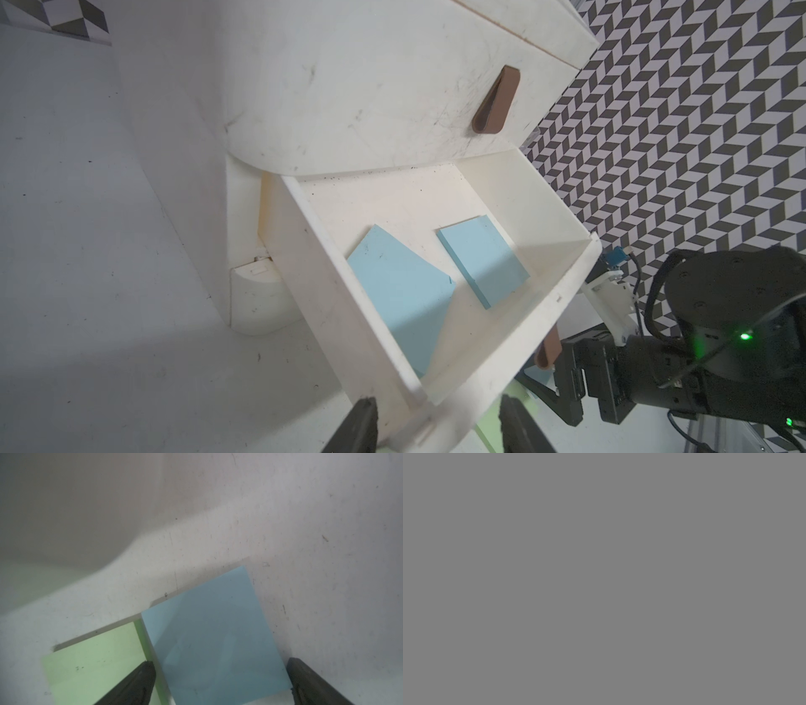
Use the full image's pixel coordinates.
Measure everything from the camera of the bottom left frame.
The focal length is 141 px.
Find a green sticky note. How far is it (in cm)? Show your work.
Location: (91, 671)
Edges: (49, 687), (143, 650)
Size in pixels = sqrt((143 - 49)^2 + (687 - 650)^2) = 101 px
Real size ≈ 7.6 cm
Depth = focal length * real size / size in pixels = 141 * 7.6 / 101 = 10.6 cm
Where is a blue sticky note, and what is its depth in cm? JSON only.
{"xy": [213, 632], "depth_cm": 9.1}
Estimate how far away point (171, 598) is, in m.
0.093
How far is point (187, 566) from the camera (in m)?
0.098
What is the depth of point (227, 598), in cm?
9.0
